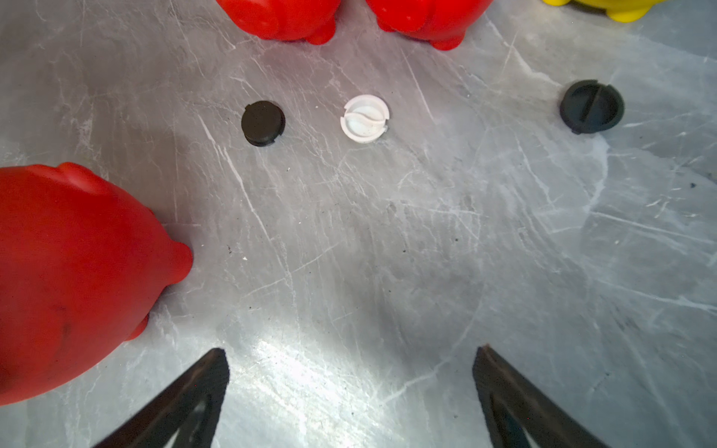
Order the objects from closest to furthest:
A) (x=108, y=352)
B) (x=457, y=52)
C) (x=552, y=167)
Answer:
1. (x=108, y=352)
2. (x=552, y=167)
3. (x=457, y=52)

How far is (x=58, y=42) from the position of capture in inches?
10.12

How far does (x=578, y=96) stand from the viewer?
172mm

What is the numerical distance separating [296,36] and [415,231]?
160mm

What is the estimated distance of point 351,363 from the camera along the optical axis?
0.161 meters

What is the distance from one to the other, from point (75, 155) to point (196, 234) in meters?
0.147

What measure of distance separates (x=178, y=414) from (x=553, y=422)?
0.098m

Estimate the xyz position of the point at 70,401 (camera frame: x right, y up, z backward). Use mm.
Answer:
(-201, -122, -180)

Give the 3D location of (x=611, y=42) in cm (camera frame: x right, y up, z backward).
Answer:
(18.9, 11.9, -18.1)

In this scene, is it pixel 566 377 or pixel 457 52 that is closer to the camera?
pixel 566 377

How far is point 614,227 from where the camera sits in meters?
0.156

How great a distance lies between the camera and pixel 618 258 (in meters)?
0.153

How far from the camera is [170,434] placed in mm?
67

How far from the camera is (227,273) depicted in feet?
0.602

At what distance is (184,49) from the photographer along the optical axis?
9.15 inches

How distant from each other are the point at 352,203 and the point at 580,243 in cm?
14.7

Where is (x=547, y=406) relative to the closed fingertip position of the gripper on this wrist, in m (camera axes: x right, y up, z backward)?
(0.051, 0.005, 0.030)

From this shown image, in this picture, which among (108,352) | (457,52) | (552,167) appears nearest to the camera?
(108,352)

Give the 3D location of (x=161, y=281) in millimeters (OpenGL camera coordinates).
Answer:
(-124, -38, -164)

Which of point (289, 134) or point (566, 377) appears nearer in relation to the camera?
point (566, 377)

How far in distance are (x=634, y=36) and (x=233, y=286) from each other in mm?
333

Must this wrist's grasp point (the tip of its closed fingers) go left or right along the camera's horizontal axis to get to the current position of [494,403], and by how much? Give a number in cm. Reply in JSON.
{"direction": "right", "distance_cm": 4.7}

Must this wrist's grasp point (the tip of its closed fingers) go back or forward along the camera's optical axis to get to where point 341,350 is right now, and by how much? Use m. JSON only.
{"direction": "forward", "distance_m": 0.068}

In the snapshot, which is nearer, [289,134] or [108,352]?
[108,352]

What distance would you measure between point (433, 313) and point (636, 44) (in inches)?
9.02

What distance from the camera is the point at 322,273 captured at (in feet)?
0.572

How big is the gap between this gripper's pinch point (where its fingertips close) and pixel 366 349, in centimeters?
7.2
